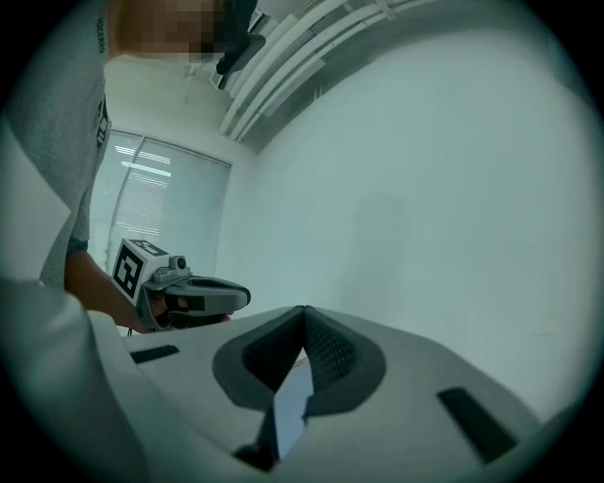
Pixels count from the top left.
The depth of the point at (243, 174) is 143.7 cm.
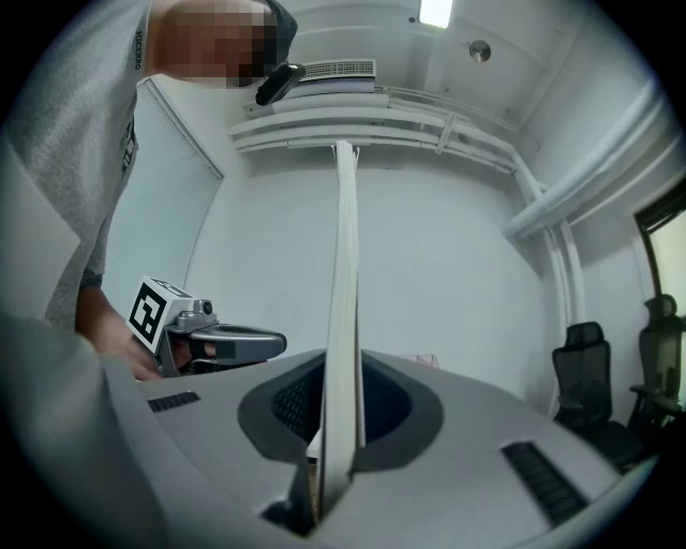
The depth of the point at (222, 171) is 109.3 cm.
